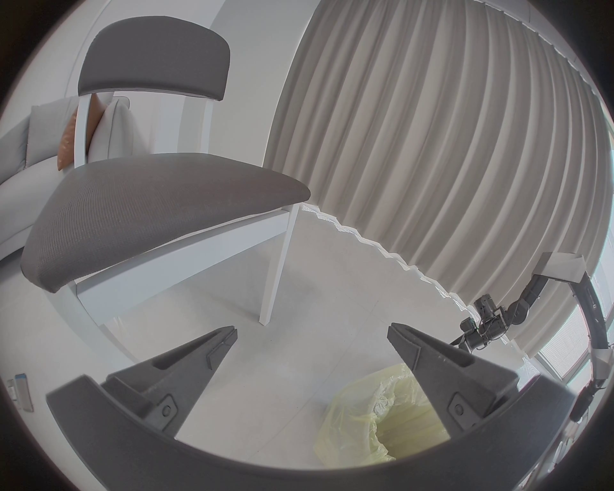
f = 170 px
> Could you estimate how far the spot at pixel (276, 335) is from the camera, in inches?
Approx. 19.5 in.
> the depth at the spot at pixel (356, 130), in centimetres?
Approx. 117.9 cm.
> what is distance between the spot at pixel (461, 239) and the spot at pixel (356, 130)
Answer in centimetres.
Approx. 117.2 cm.
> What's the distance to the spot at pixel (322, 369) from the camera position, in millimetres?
Approx. 435 mm.
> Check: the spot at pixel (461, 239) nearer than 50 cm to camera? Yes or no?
No.
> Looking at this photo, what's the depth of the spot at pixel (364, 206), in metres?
Approx. 1.356 m.
